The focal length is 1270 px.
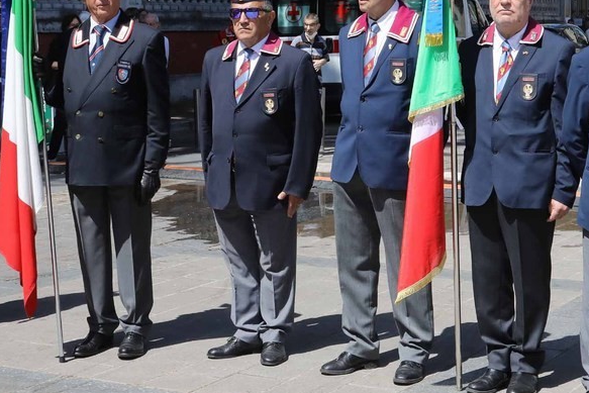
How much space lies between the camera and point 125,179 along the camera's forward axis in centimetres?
665

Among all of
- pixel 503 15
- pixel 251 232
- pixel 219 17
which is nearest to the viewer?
pixel 503 15

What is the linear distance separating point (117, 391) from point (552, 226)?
2187mm

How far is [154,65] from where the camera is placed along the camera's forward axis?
6.70 metres

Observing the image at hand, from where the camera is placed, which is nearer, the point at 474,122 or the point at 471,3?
the point at 474,122

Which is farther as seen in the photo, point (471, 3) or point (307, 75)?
point (471, 3)

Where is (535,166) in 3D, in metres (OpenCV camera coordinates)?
(1.08, -0.13, 5.66)

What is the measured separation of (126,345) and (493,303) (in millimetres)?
1980

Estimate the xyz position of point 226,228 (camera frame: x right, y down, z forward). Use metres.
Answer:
(-0.35, 0.17, 6.68)

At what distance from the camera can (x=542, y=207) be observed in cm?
568

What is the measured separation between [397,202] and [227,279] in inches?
108

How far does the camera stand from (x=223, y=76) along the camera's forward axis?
259 inches

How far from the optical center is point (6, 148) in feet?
22.9

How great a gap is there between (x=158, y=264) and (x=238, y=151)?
2.93 meters

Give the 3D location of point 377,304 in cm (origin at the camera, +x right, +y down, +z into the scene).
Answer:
(46, 60, 710)

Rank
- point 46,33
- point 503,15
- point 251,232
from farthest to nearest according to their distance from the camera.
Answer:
point 46,33 > point 251,232 > point 503,15

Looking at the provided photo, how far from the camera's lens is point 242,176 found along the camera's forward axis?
6.49m

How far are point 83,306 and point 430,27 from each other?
126 inches

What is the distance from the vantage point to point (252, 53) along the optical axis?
652 centimetres

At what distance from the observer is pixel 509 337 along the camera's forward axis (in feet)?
19.8

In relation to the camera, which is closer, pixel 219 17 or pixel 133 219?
pixel 133 219

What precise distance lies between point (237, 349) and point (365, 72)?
1.61 m

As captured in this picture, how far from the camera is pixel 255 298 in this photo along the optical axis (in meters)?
6.74
